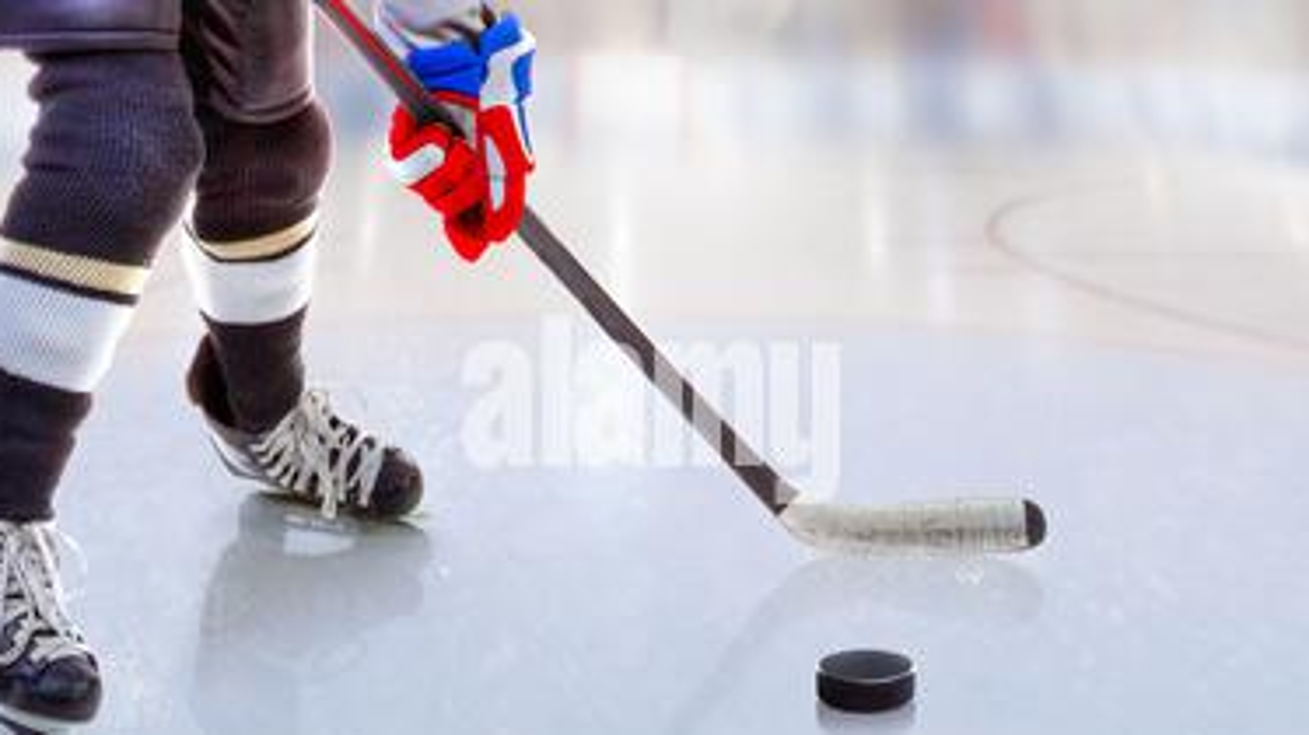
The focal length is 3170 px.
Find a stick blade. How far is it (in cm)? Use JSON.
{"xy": [922, 526], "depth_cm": 297.6}
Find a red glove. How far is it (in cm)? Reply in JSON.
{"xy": [481, 141], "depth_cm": 279.2}
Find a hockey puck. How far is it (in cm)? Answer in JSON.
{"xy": [866, 680], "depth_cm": 260.0}
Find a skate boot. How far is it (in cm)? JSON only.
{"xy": [309, 453], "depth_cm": 311.6}
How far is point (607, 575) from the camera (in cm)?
294.2
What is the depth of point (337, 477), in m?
3.11
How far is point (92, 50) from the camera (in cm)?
252.3
